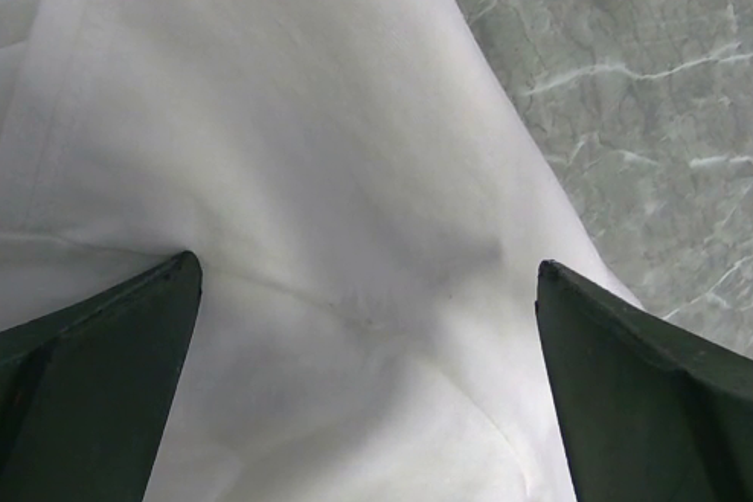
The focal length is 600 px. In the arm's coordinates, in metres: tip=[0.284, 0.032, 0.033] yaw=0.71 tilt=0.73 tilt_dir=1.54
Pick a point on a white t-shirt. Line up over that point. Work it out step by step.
White t-shirt: pixel (221, 60)
Where the gripper would land: (331, 244)
Error right in the picture ≈ -0.025 m
Error up in the picture ≈ 0.051 m
Picture right, in the arm's axes = (cos(yaw), sin(yaw)) = (cos(0.71), sin(0.71)) = (0.758, 0.652)
Picture up, in the arm's axes = (-sin(yaw), cos(yaw)) = (-0.652, 0.758)
Move = error right × picture right + error up × picture up = -0.025 × (0.758, 0.652) + 0.051 × (-0.652, 0.758) = (-0.052, 0.022) m
Goal = tip + move = (0.284, 0.032) + (-0.052, 0.022) = (0.232, 0.054) m
Distance to move = √((-0.052)² + 0.022²) = 0.056 m
Lined up before moving (within 0.02 m)? 0.056 ≥ 0.02, so no
